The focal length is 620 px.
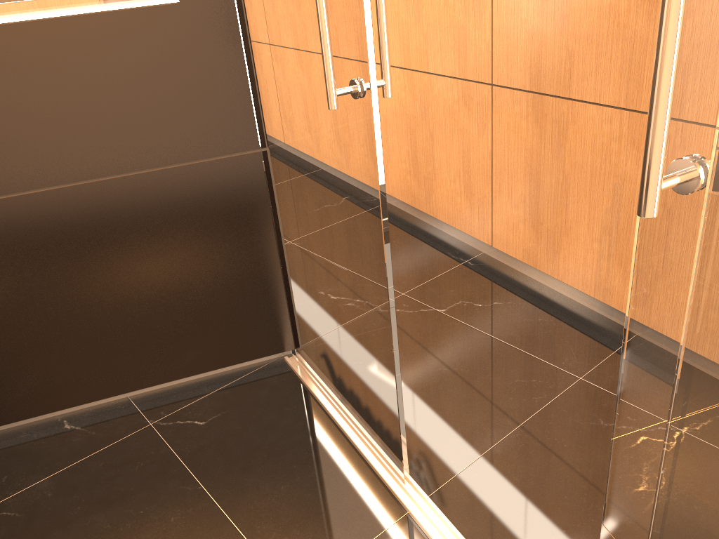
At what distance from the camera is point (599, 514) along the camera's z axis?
6.02 ft

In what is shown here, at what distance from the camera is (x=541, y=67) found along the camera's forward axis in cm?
258

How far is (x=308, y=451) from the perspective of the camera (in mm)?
2186

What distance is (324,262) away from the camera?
2.03m

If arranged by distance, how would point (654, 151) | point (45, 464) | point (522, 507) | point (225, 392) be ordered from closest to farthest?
point (654, 151) < point (522, 507) < point (45, 464) < point (225, 392)

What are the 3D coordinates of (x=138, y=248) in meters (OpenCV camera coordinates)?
(-0.81, -0.08, 2.28)

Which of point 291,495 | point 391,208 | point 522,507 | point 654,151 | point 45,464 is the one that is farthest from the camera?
point 391,208

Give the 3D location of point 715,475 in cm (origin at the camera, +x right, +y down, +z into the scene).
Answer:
(48, 28, 85)

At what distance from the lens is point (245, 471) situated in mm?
2130

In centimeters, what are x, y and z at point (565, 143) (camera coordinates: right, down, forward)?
(86, -52, 259)

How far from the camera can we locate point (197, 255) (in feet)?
7.74

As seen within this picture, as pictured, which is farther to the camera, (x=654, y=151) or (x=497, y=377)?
(x=497, y=377)

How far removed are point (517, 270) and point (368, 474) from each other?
1.55 m

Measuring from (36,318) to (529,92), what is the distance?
217cm

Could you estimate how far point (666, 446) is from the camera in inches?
35.8

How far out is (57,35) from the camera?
1928mm

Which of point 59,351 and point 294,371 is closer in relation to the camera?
point 59,351

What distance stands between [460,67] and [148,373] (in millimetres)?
2019

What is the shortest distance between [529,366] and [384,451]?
77cm

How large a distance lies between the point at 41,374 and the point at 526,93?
2.28 metres

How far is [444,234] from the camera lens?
3.70m

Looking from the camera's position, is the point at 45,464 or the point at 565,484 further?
the point at 45,464

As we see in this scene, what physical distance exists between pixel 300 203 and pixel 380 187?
586 mm
